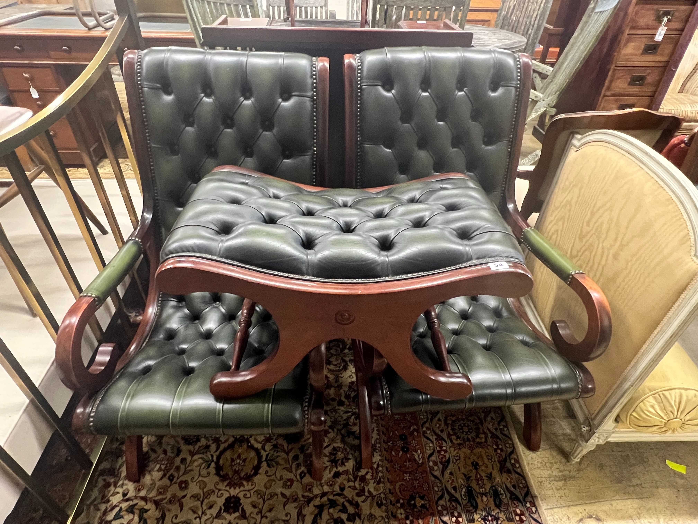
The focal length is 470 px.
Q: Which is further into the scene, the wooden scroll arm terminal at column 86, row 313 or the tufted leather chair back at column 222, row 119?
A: tufted leather chair back
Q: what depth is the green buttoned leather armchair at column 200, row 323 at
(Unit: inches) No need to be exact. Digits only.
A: 44
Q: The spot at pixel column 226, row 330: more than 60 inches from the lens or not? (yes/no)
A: No.
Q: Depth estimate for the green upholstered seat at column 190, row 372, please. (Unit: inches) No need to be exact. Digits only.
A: 40
